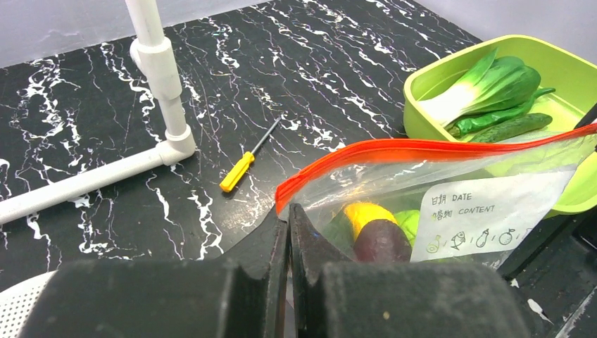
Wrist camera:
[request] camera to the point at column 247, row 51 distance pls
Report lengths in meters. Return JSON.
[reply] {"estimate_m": 0.606}
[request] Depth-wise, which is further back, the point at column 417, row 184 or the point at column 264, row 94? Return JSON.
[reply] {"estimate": "point at column 264, row 94"}
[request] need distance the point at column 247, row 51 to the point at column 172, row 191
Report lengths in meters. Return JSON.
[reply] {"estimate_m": 0.339}
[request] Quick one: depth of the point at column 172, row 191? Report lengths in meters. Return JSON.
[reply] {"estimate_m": 0.407}
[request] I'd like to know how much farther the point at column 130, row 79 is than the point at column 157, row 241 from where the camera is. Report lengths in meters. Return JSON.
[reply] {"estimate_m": 0.171}
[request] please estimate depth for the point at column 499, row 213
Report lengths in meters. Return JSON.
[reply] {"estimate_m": 0.195}
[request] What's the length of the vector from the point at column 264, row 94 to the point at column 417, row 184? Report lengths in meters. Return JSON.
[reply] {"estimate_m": 0.408}
